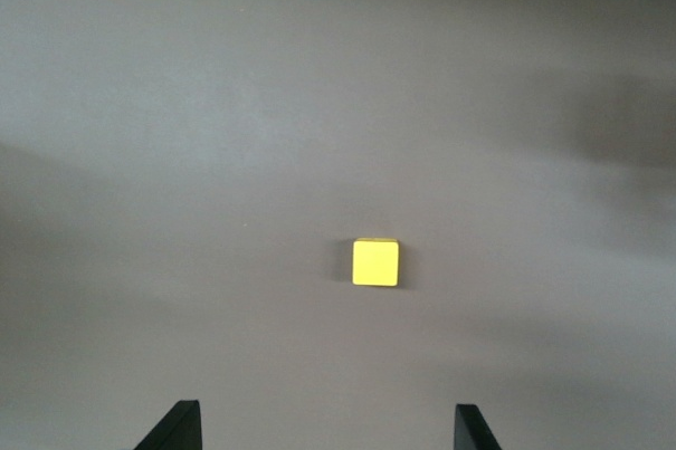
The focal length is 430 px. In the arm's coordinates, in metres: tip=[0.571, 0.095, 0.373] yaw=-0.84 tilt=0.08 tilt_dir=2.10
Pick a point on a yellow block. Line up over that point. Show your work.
Yellow block: at (375, 256)
Going straight down, the gripper lands at: (371, 280)
Offset right in the picture ≈ 0.006 m
Offset up in the picture ≈ 0.027 m
Picture right, in the arm's axes = (cos(yaw), sin(yaw)) = (cos(-0.84), sin(-0.84)) = (0.667, -0.745)
Picture up, in the arm's axes = (-sin(yaw), cos(yaw)) = (0.745, 0.667)
Move = offset right × picture right + offset up × picture up = 0.006 × (0.667, -0.745) + 0.027 × (0.745, 0.667) = (0.024, 0.014) m
Goal = tip + move = (0.571, 0.095) + (0.024, 0.014) = (0.595, 0.109) m
Length of the move = √(0.024² + 0.014²) = 0.028 m
Lined up before the move (within 0.02 m)? 0.028 ≥ 0.02, so no
